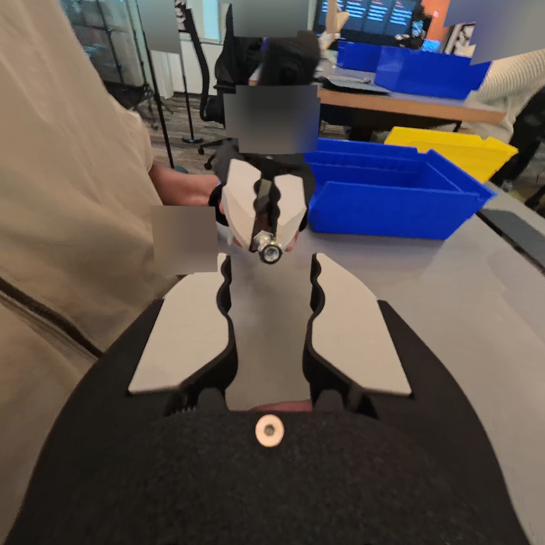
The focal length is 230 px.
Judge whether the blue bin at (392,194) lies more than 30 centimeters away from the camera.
yep
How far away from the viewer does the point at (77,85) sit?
22.1 centimeters
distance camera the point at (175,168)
209.3 centimeters
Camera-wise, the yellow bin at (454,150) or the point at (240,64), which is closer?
the yellow bin at (454,150)
